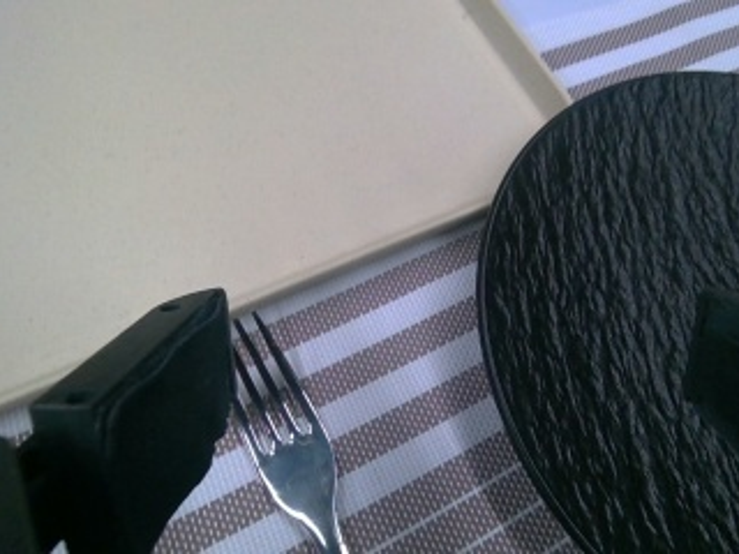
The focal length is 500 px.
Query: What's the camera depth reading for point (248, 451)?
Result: 161 millimeters
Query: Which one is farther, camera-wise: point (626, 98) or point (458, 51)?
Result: point (458, 51)
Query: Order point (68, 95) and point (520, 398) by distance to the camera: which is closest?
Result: point (520, 398)
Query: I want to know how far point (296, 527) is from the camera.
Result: 152 millimeters
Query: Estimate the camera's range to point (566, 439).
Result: 144 millimeters
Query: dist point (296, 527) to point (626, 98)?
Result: 197 millimeters
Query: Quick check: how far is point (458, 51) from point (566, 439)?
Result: 173 millimeters
